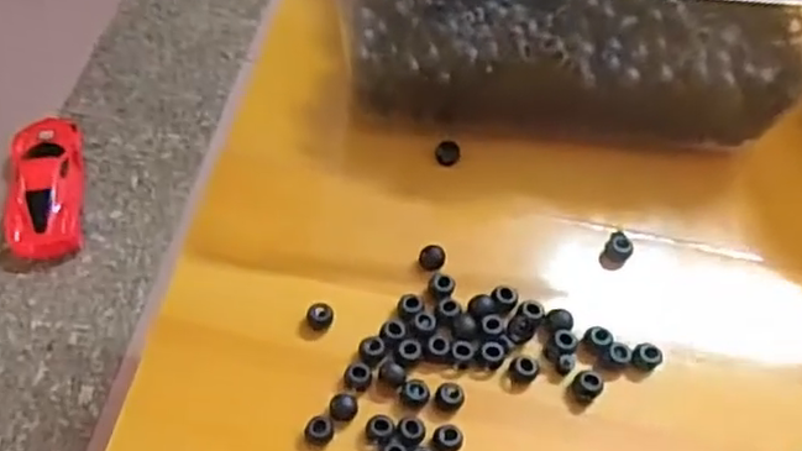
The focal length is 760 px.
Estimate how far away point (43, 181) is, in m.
1.056
